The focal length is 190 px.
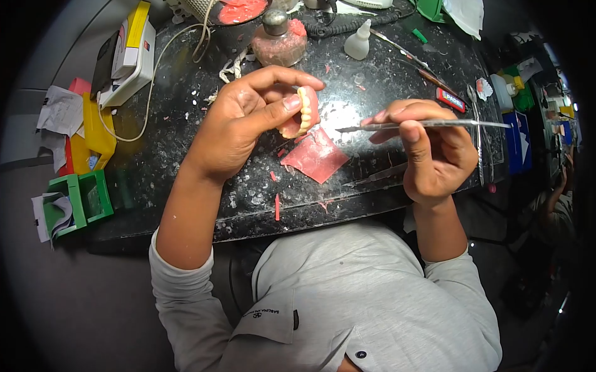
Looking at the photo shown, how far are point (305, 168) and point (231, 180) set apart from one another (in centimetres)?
10.8

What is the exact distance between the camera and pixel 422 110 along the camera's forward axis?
11.2cm

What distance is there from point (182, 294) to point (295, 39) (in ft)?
1.305

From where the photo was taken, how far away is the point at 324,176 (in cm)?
26.0

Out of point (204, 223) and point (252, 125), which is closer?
point (252, 125)

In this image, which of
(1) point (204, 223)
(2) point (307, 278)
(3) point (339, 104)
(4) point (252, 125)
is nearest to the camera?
(4) point (252, 125)

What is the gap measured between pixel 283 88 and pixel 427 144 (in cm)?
14.8

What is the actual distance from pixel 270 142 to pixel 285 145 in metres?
0.021

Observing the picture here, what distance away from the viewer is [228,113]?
0.514 feet

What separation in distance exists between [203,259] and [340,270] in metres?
0.210

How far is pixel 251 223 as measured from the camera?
27.5 cm

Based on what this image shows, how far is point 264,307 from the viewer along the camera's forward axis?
0.249m

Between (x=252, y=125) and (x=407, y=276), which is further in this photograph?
(x=407, y=276)

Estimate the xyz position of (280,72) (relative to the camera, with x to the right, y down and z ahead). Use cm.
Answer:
(-1.6, -10.5, 15.6)

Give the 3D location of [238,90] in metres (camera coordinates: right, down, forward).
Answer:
(-0.053, -0.088, 0.156)

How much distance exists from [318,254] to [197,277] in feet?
0.647

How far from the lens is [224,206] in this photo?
0.270 meters

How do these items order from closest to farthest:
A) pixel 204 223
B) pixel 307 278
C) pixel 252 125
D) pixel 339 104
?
pixel 252 125, pixel 204 223, pixel 339 104, pixel 307 278

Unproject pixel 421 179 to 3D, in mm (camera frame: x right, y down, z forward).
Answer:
(105, -7, 140)

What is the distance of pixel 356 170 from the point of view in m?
0.260

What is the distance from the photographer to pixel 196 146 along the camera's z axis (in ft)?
0.527

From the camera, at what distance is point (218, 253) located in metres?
1.031

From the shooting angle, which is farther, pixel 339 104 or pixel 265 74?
pixel 339 104
